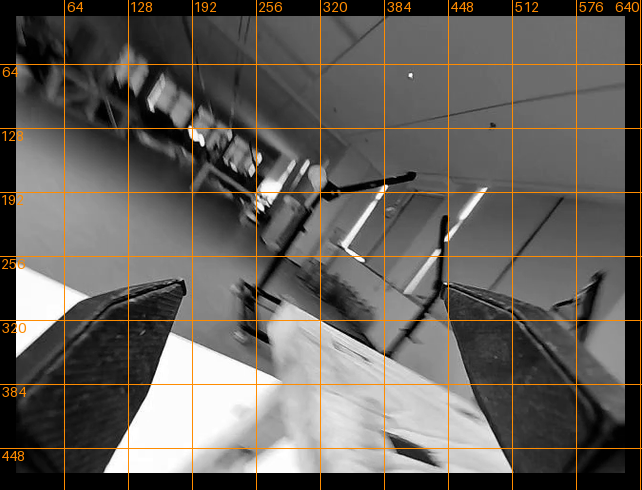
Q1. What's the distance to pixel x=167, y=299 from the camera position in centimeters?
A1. That's 8.9 centimetres.

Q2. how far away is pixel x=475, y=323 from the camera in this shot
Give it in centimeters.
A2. It's about 8.1 centimetres away.

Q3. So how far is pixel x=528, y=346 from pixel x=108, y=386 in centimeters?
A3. It comes to 9.3 centimetres.

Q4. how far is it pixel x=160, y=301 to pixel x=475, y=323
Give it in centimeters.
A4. I'd say 9.1 centimetres.

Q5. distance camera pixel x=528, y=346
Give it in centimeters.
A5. 6.2 centimetres.

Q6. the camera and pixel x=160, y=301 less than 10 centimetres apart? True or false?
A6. True

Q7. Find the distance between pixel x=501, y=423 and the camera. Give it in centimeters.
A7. Approximately 6.8 centimetres.

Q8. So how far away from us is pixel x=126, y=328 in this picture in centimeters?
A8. Approximately 7.1 centimetres.

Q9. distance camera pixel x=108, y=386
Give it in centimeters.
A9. Approximately 6.5 centimetres.

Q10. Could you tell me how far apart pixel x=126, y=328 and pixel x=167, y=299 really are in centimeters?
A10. 1.9 centimetres

